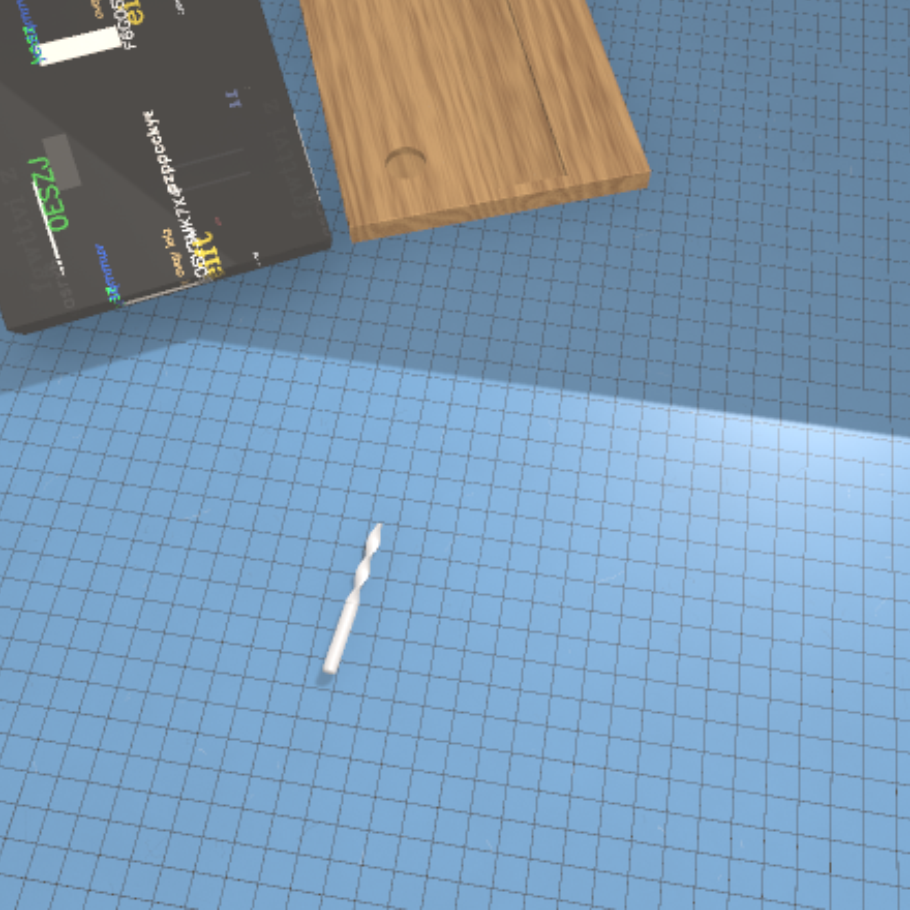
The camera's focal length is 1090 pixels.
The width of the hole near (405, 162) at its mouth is 0.02m.
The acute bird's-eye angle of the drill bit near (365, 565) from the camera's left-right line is 74°.
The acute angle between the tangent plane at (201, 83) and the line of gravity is 61°.
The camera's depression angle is 65°.
